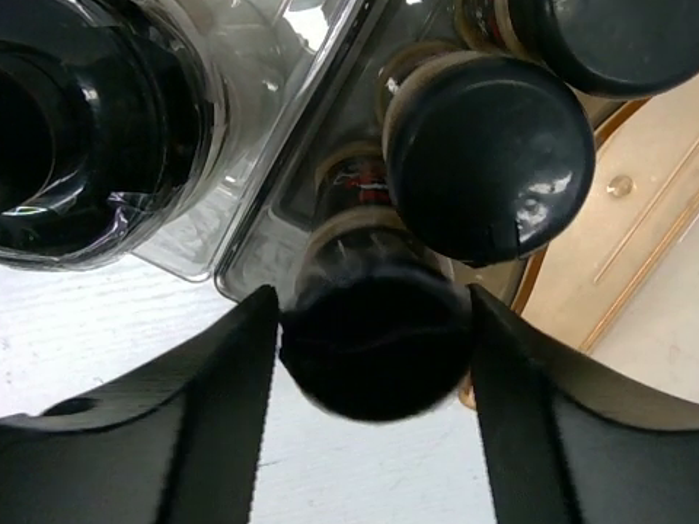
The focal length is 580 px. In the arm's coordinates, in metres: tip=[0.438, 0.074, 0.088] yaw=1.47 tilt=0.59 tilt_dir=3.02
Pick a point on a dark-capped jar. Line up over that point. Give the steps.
Dark-capped jar: pixel (373, 360)
Spot straight below the gripper: (371, 283)
Error right in the image ≈ 0.001 m
Error up in the image ≈ -0.001 m
Image right, in the arm's axes = (cos(yaw), sin(yaw)) = (cos(1.47), sin(1.47)) = (0.101, 0.995)
Image up, in the arm's axes = (-sin(yaw), cos(yaw)) = (-0.995, 0.101)
Move = error right × image right + error up × image up = 0.001 × (0.101, 0.995) + (-0.001) × (-0.995, 0.101) = (0.001, 0.001) m
Goal = tip + move = (0.438, 0.074) + (0.001, 0.001) = (0.439, 0.075) m
Length of the move = √(0.001² + 0.001²) = 0.001 m
Lined up already (within 0.02 m)? 0.001 < 0.02, so yes
